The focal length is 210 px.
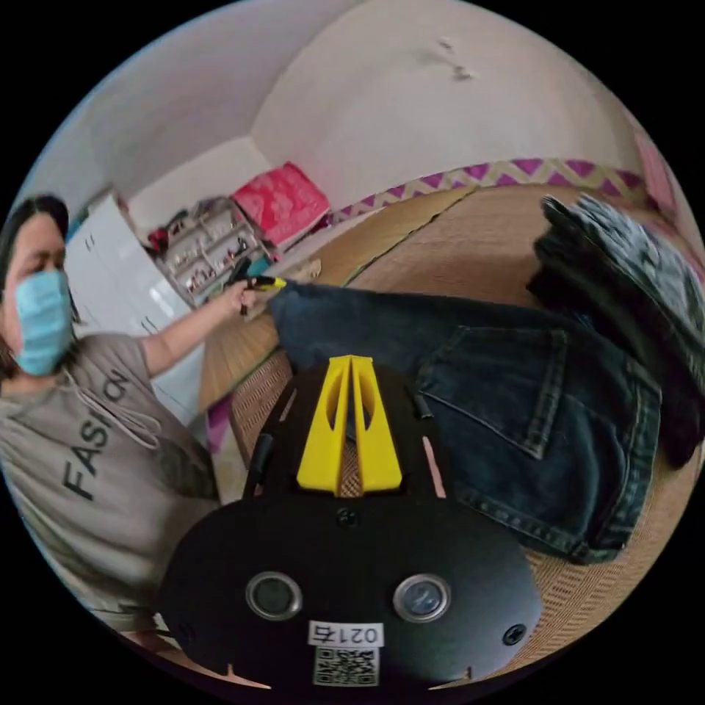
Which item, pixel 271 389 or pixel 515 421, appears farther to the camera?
pixel 271 389

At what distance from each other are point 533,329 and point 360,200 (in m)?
2.398

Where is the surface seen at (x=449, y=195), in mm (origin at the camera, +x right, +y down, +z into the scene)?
(632, -1110, 1081)

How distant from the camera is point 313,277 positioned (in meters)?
0.849

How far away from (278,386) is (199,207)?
2859 mm

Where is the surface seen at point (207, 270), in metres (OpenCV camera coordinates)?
(-1.884, -1.112, 2.108)

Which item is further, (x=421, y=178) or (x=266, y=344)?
(x=421, y=178)

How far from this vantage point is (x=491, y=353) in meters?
0.240

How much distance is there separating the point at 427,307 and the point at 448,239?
17.84 inches

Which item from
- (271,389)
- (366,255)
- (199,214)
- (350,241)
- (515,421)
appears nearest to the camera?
(515,421)

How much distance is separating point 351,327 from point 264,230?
2.397 m

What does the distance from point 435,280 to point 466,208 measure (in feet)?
2.366

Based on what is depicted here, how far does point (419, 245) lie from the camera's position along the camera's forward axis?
657mm

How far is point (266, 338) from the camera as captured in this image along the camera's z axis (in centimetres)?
64.7

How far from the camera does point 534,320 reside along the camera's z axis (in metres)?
0.217

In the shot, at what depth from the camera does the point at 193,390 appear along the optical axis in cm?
202.2

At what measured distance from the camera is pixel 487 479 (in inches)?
5.83

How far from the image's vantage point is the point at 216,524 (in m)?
0.039

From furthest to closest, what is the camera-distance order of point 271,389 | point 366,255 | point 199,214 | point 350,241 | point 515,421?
1. point 199,214
2. point 350,241
3. point 366,255
4. point 271,389
5. point 515,421

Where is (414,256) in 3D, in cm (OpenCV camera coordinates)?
(18.7, -32.8, 61.1)

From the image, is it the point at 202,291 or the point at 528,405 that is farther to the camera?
the point at 202,291

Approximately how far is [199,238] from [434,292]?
296.5cm

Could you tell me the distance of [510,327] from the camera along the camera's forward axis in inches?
9.50
